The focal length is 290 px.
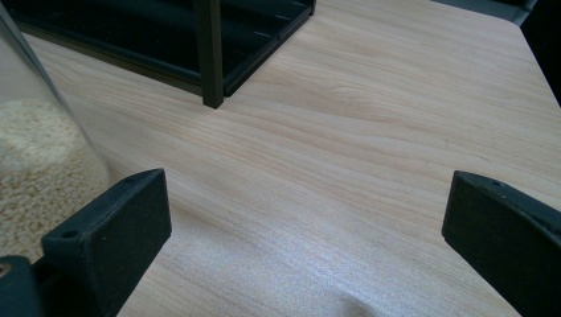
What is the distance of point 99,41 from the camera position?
195 millimetres

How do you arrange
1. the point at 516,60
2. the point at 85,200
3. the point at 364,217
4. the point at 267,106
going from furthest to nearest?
the point at 516,60 → the point at 267,106 → the point at 364,217 → the point at 85,200

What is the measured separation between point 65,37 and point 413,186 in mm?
245

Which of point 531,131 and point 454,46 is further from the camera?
point 454,46

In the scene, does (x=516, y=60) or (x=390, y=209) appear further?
(x=516, y=60)

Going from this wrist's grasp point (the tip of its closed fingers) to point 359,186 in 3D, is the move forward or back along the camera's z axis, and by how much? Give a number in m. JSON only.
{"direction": "forward", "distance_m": 0.032}

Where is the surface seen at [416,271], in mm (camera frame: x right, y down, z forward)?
(55, 46, 116)

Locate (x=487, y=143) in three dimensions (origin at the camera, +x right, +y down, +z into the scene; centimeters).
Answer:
(13.3, -1.0, 18.3)

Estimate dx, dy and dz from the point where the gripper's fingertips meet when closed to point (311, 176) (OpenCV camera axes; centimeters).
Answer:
(0.7, 0.3, 3.3)

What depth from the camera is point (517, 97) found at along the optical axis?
23.2 centimetres

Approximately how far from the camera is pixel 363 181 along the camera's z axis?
14.7 centimetres

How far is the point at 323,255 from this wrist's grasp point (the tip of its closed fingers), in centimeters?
3.4

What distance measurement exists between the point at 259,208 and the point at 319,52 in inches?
6.63

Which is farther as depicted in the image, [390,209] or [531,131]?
[531,131]

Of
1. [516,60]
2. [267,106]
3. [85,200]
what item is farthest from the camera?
[516,60]

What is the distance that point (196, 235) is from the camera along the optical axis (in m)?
0.115

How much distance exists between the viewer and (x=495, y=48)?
0.306 metres

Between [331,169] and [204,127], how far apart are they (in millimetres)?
73

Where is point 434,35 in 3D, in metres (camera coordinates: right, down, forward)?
(0.168, -0.135, 0.311)

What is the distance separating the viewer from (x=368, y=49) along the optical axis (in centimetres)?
26.2

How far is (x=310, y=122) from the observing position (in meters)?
0.176

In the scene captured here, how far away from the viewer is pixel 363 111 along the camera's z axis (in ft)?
0.627

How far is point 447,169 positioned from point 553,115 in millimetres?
133

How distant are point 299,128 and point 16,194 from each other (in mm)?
127

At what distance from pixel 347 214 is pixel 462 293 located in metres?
0.053

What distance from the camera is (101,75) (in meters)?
0.183

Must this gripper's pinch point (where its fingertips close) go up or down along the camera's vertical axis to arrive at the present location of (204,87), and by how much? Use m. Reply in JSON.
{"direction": "up", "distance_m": 0.048}
